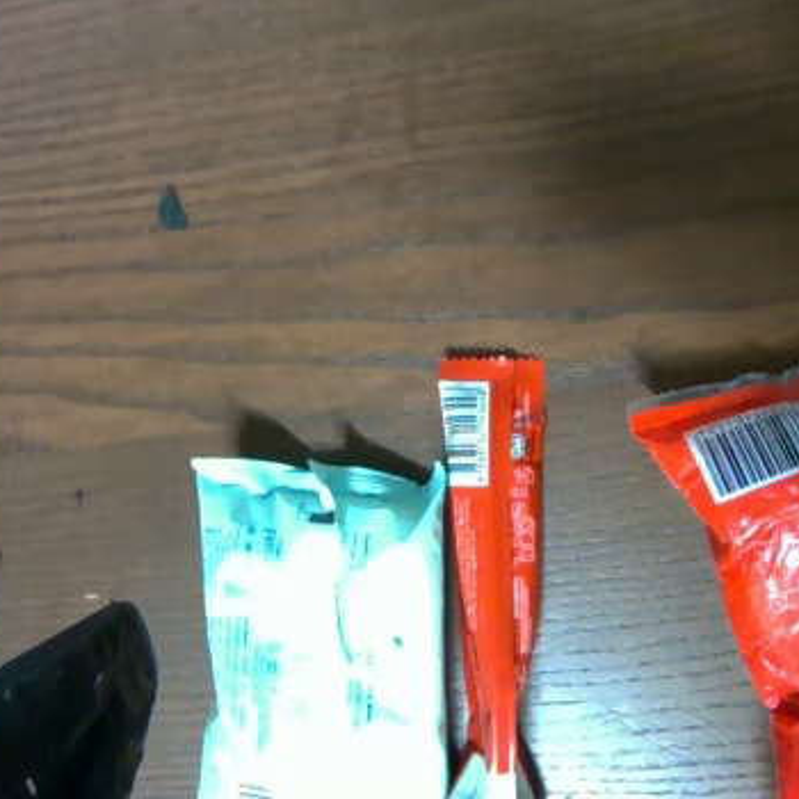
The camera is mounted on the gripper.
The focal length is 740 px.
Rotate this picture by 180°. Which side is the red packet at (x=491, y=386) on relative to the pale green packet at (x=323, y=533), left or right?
left
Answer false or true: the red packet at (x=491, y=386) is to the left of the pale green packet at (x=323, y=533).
false
